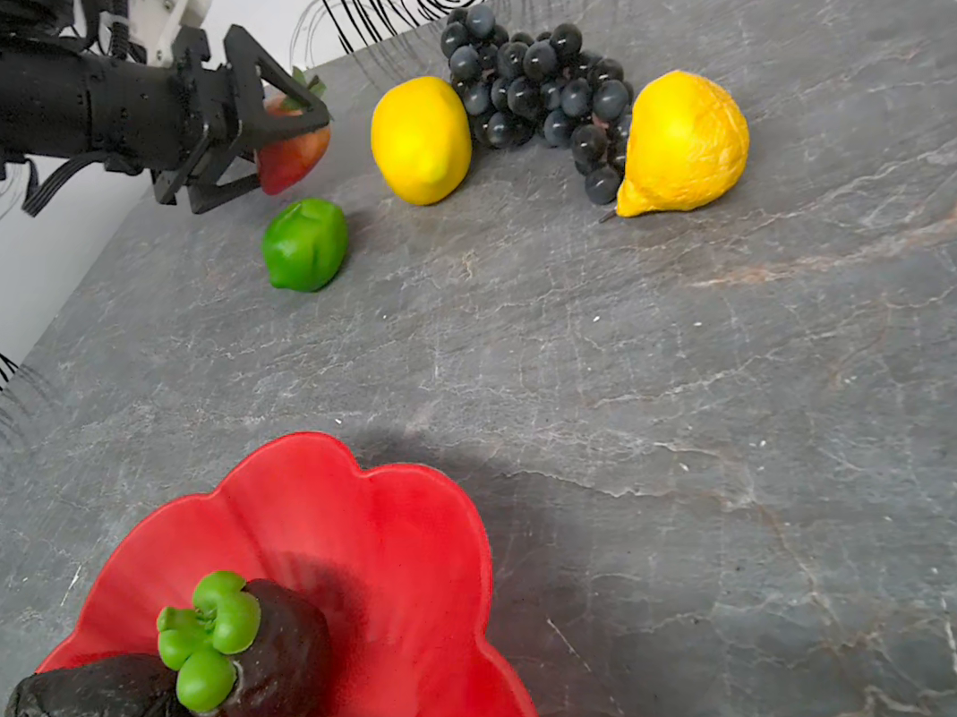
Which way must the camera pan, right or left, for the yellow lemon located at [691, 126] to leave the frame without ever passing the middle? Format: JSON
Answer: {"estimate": "left"}
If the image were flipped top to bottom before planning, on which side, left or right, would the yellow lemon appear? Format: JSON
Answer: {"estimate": "right"}
